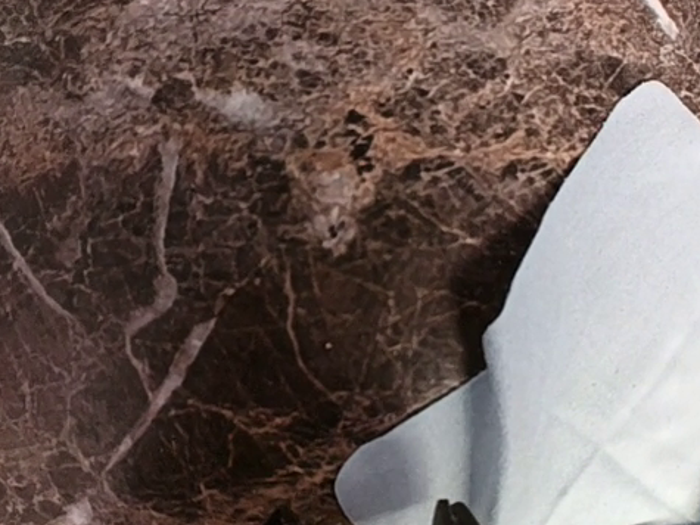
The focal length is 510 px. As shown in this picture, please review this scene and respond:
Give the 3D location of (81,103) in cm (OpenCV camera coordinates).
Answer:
(-5.2, -3.0, 8.5)

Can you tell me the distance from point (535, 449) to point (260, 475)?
60 mm

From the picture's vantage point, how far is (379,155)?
0.09 meters

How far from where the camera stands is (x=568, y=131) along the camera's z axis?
95mm

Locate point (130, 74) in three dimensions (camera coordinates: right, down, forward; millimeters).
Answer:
(-42, -35, 85)

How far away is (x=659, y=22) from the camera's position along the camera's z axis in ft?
0.31

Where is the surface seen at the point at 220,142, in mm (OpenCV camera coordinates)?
(-24, -22, 89)

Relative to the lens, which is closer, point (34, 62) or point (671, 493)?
point (34, 62)

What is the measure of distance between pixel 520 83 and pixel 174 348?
86mm

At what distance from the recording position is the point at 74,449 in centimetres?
9.4

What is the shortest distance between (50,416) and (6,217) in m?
0.04

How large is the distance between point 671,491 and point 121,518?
0.14 metres

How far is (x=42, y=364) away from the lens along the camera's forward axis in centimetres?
9.1

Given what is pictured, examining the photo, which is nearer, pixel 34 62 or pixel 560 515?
pixel 34 62

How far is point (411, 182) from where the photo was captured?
9.3 centimetres

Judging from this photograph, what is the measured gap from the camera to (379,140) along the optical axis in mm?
91

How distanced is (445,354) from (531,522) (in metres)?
0.05

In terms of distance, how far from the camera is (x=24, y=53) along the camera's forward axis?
8.2 cm

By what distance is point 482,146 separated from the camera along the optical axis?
0.306 feet
